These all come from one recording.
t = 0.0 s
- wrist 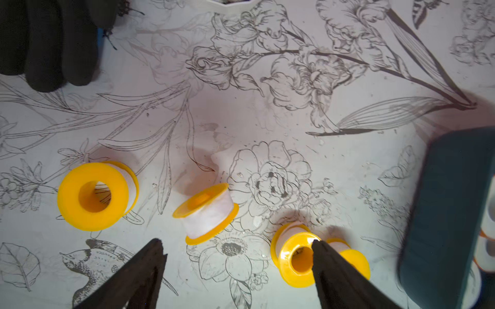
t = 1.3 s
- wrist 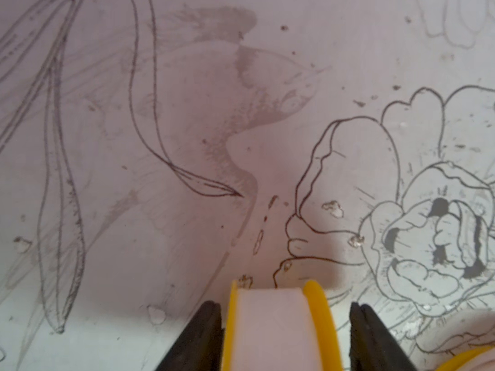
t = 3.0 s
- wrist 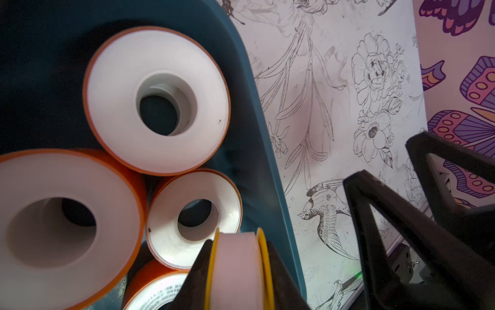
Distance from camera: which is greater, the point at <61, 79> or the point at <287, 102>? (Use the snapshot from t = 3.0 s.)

The point at <287, 102> is more distant.

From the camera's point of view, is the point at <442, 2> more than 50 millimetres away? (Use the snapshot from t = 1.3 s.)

Yes.

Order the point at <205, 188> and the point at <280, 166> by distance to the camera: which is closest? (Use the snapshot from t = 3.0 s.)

the point at <205, 188>

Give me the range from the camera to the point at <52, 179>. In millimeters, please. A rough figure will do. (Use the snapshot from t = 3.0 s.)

72 millimetres or so.

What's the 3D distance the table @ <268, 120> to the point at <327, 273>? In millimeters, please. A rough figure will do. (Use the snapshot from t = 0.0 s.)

I get 154 millimetres.

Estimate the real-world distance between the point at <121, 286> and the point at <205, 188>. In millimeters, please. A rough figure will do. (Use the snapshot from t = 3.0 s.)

Estimated: 97 millimetres.

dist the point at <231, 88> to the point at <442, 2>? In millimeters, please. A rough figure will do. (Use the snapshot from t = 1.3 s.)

My estimate is 66 millimetres.

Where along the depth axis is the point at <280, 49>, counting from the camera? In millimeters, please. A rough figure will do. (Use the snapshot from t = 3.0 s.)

Close to 180 millimetres.

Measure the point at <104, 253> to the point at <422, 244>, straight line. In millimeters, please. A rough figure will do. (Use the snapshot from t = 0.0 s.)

approx 371 millimetres

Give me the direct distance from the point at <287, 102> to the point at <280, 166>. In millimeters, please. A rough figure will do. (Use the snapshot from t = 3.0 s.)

I get 65 millimetres.

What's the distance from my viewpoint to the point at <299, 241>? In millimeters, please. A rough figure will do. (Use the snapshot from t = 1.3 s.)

Approximately 103 millimetres.

